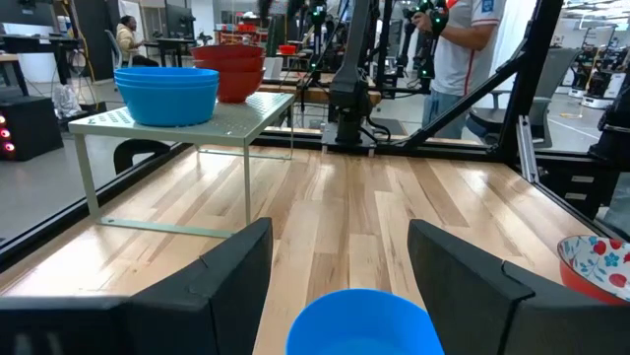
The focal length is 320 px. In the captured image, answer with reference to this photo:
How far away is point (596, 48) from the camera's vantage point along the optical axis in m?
3.303

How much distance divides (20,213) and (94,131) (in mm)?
2264

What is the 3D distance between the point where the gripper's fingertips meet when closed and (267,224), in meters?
0.028

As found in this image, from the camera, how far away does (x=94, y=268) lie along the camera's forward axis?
0.352m

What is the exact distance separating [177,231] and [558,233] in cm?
53.9

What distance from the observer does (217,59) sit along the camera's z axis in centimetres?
47.7

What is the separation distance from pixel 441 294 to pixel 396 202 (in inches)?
17.93

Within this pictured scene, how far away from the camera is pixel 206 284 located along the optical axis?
61 mm

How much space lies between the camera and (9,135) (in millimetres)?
2671

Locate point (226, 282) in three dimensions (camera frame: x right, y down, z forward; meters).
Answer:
(-0.018, 0.020, 0.064)

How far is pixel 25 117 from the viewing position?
279.7cm

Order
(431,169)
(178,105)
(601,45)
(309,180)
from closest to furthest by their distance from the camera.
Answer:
(178,105)
(309,180)
(431,169)
(601,45)

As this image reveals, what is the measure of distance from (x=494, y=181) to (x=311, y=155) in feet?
1.262

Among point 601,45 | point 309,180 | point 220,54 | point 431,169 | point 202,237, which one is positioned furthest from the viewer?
point 601,45

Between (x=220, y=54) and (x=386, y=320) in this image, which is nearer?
(x=386, y=320)

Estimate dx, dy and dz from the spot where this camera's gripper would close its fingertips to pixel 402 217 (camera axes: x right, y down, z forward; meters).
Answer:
(0.118, 0.037, 0.375)

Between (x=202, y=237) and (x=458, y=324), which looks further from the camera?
(x=202, y=237)

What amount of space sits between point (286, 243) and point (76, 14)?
4579 millimetres

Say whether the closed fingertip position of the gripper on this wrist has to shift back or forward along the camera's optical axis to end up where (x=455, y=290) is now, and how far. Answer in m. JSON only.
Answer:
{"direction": "back", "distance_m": 0.031}

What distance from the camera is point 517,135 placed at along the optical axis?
688 mm

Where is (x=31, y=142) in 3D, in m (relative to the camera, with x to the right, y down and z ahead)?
(-2.592, -0.343, 2.859)

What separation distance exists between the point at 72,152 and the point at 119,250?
11.121ft

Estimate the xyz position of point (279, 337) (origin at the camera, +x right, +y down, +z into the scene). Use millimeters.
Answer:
(-34, 138, 278)

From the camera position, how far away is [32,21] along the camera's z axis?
345.6 centimetres

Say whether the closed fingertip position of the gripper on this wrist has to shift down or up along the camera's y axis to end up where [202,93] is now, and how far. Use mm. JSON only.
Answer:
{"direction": "up", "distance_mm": 123}

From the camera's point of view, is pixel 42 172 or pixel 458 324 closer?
pixel 458 324

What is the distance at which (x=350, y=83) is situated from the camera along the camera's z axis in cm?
68.7
